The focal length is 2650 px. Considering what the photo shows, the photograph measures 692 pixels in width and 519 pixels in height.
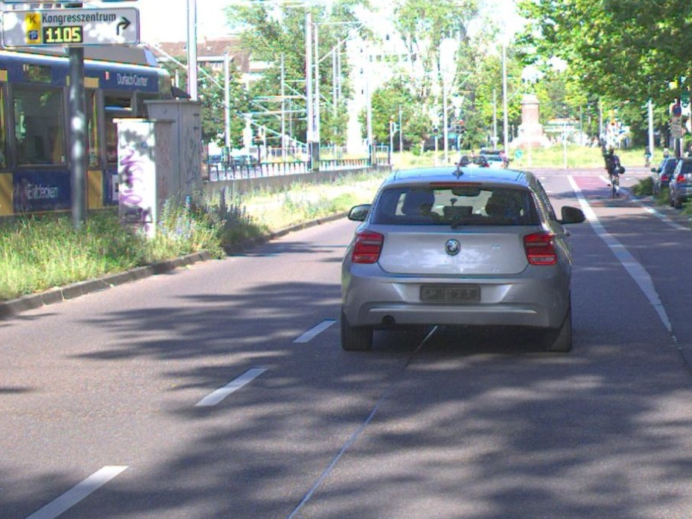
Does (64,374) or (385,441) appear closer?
(385,441)

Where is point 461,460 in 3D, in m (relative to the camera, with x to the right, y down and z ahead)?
(0.57, 0.99, 13.13)

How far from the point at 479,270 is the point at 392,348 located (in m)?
1.38

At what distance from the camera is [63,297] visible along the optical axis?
26176 mm

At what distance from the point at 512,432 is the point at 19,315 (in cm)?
1026

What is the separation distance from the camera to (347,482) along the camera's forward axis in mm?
12286

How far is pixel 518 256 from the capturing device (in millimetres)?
19081

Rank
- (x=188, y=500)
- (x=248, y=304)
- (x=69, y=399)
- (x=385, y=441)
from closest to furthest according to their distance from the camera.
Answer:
(x=188, y=500), (x=385, y=441), (x=69, y=399), (x=248, y=304)

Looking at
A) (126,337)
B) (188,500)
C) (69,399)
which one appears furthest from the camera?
(126,337)

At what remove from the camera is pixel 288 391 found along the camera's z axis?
54.7 ft

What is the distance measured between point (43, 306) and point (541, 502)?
46.9 feet

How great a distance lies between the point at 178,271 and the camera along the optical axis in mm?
31578

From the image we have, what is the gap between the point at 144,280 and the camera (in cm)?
2970

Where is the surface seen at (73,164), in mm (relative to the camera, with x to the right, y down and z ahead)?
(-4133, -1441, 40483)

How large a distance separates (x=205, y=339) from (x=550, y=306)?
3.24 metres

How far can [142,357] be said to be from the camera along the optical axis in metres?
19.4

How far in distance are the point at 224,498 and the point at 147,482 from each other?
0.78 meters

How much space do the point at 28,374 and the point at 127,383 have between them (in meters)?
0.99

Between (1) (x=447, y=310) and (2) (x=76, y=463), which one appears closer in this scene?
(2) (x=76, y=463)

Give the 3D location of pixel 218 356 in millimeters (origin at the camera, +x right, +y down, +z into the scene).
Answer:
(-932, 702, 19494)

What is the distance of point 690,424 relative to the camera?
1486 centimetres

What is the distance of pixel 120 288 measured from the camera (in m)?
28.1
